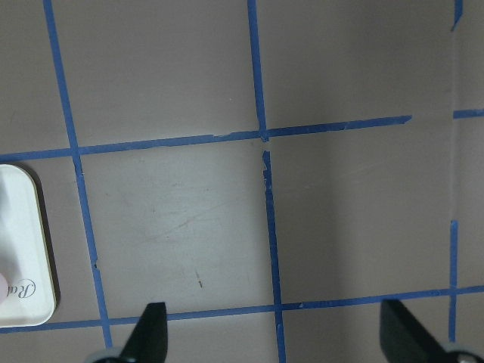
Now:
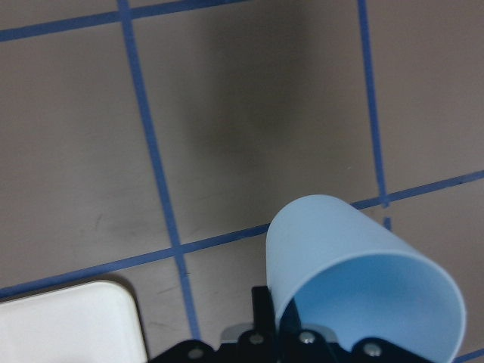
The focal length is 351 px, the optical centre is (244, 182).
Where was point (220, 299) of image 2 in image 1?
[111, 200]
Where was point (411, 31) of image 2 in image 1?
out of view
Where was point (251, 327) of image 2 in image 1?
on the gripper
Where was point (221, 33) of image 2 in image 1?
out of view
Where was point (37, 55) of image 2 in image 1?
out of view
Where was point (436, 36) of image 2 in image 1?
out of view
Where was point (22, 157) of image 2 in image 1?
out of view
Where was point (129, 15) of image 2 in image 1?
out of view
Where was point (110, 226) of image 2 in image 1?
[21, 121]
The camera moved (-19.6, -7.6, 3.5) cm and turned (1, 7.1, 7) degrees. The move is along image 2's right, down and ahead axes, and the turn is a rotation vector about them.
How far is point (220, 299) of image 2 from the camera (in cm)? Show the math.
Match in image 1: (111, 200)
Lens distortion: small
With the camera's turn undone = (111, 200) rotated by (-1, -7.1, -7) degrees = (62, 227)
Shift in x = 62 - 220 = -158 px
Pixels from centre = 62 - 244 = -182 px
Depth = (focal length * move right - pixels from centre * move ahead) / shift = (351 * (-19.6) - (-182) * 3.5) / (-158) = (-6879.6 - (-637)) / (-158) = -6242.6 / (-158) = 39.5 cm
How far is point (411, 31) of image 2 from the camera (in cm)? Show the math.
Match in image 1: out of view, so can't triangulate
Estimated depth ≈ 39.4 cm
